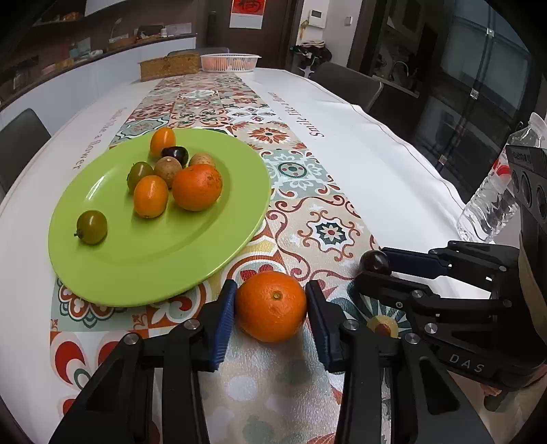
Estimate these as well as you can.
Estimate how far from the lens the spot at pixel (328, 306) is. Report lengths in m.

Around 0.093 m

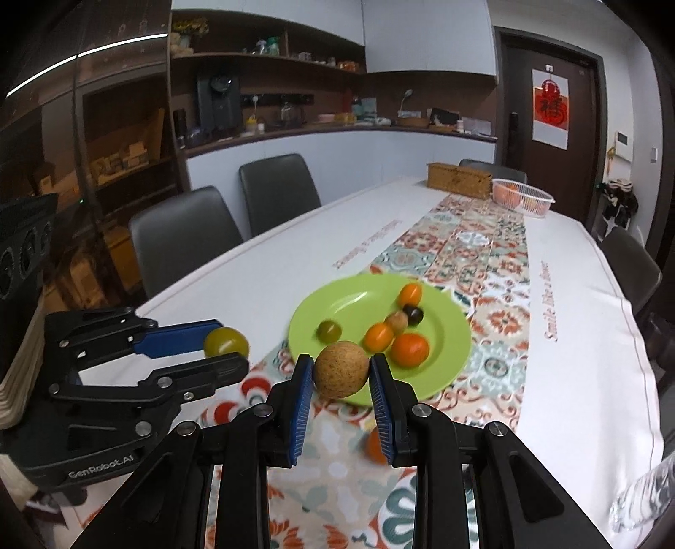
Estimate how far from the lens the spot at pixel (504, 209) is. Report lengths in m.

Around 0.758 m

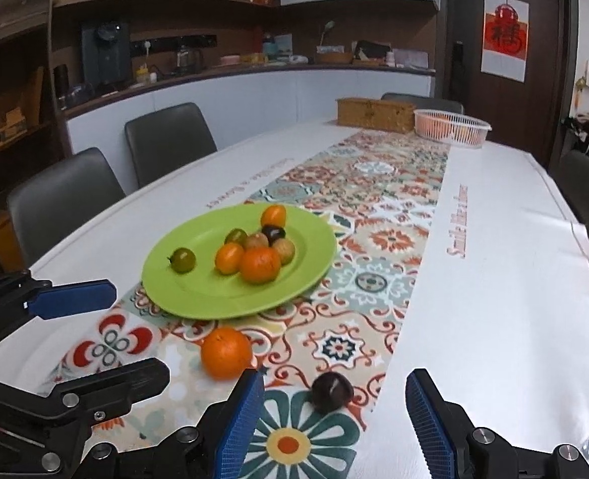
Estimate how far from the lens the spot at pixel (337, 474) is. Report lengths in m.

Around 0.148 m

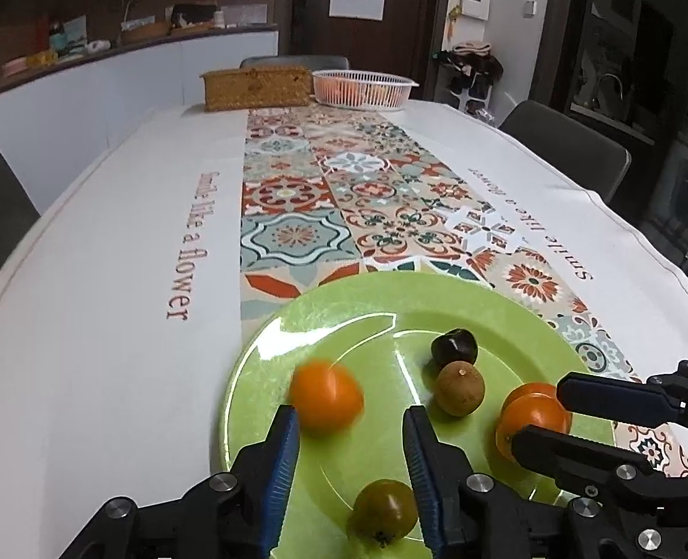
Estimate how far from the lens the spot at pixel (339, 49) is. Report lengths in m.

Around 1.917 m

